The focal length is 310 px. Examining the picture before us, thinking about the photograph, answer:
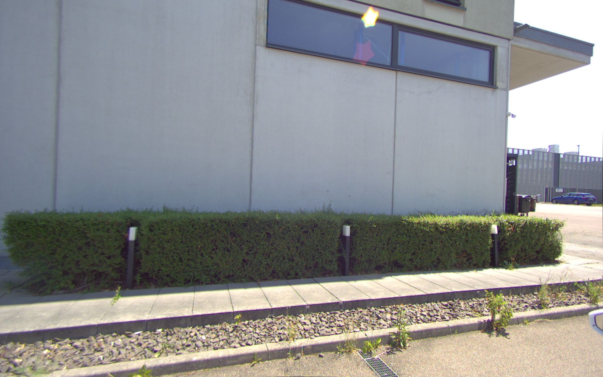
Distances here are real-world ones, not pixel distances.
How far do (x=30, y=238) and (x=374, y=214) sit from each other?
15.1 ft

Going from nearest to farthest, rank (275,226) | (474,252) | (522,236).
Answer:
(275,226), (474,252), (522,236)

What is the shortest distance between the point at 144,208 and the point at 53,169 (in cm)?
132

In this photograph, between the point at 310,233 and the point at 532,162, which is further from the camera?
the point at 532,162

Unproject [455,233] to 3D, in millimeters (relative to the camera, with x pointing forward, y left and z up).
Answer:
(5310, -2609, -712)

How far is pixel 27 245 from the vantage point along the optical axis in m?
3.43

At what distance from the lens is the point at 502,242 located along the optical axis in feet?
19.5

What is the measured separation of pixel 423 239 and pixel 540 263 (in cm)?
278

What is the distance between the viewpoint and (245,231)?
4.19 metres

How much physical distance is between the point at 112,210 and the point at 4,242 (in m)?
1.43

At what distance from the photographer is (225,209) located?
17.3ft

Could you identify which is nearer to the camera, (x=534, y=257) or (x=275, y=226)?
(x=275, y=226)

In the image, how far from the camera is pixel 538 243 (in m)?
6.01

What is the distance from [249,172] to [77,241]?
263 cm

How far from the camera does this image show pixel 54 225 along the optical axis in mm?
3517

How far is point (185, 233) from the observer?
12.9 ft

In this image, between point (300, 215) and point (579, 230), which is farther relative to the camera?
point (579, 230)

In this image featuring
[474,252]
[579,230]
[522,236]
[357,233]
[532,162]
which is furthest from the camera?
[532,162]

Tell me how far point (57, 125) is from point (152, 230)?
7.59 ft

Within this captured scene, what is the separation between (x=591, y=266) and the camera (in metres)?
5.65

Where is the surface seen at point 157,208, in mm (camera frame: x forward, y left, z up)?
(4696, 2223, -261)

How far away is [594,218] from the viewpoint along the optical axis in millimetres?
16654

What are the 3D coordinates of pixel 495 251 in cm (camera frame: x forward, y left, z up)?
(581, -359, -110)
